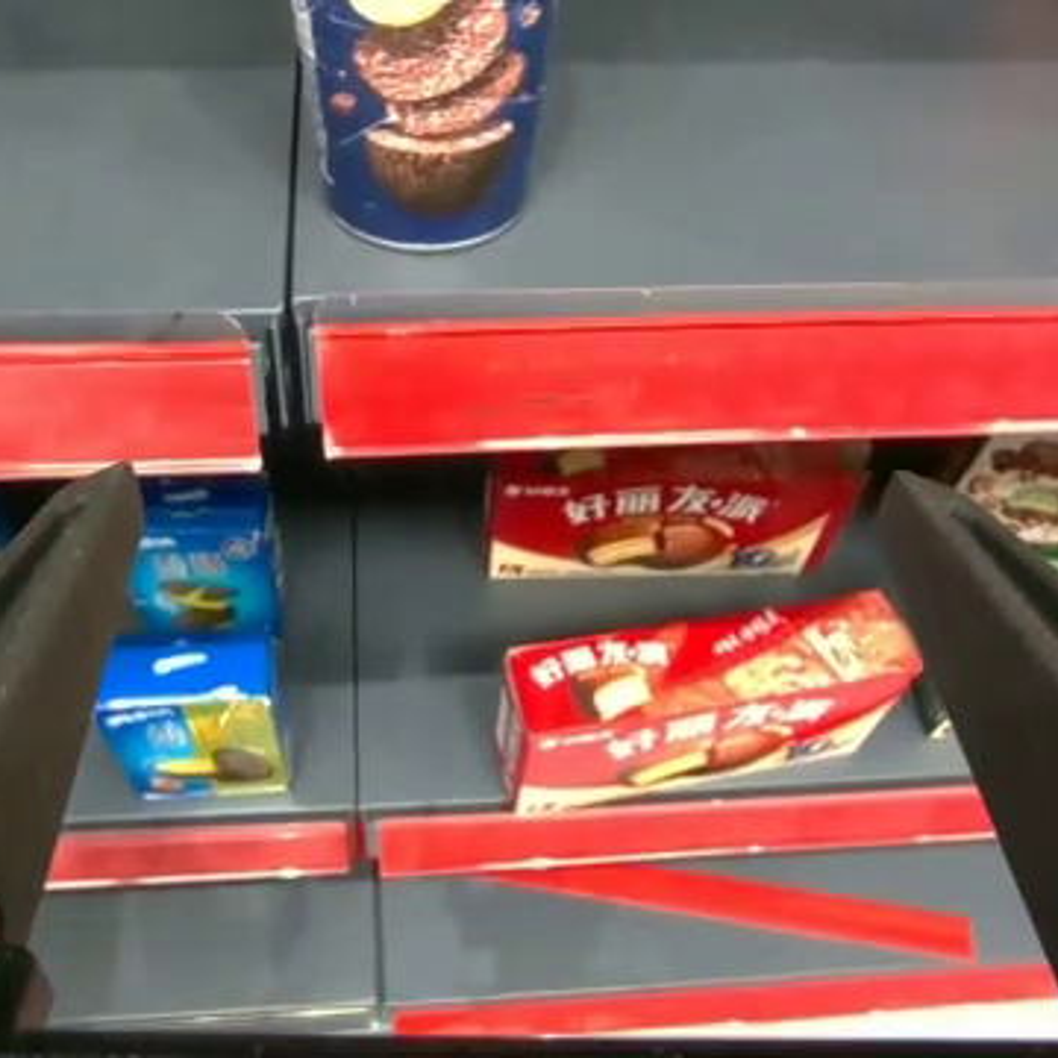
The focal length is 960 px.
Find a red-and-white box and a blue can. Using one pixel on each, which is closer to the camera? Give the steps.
Red-and-white box: pixel (645, 709), depth ~ 53.6 cm
Blue can: pixel (424, 69), depth ~ 27.3 cm
Compare the depths: 27.3 < 53.6
Closer to the camera: blue can
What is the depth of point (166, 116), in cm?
35.2
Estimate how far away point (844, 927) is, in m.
0.892
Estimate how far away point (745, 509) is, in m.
0.659
